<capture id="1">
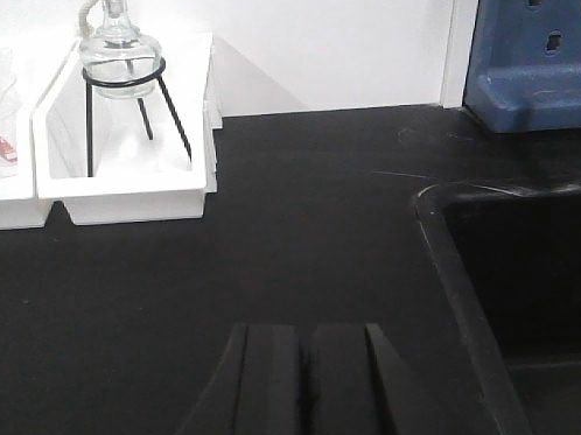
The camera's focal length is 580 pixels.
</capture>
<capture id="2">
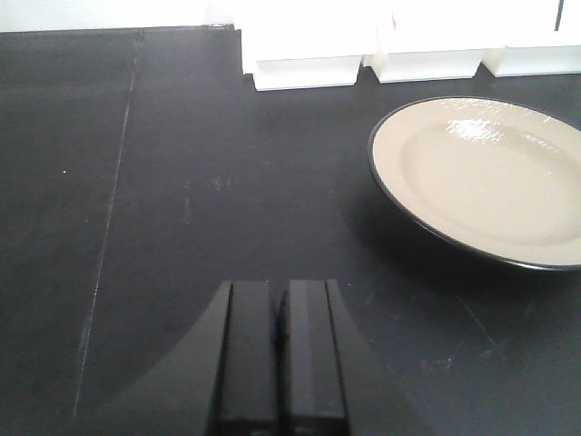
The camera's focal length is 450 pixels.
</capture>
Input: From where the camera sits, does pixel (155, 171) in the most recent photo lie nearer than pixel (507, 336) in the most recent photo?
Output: no
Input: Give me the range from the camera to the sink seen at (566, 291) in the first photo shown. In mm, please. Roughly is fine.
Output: 674 mm or so.
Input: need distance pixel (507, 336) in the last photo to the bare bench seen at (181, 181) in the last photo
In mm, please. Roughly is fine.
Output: Estimated: 305 mm.
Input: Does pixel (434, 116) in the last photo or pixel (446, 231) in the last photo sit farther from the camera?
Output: Looks like pixel (434, 116) in the last photo.
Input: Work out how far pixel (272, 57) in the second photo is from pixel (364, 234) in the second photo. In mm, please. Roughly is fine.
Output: It comes to 242 mm.
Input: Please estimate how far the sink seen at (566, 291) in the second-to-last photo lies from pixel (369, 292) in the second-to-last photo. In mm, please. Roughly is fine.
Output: Roughly 310 mm.
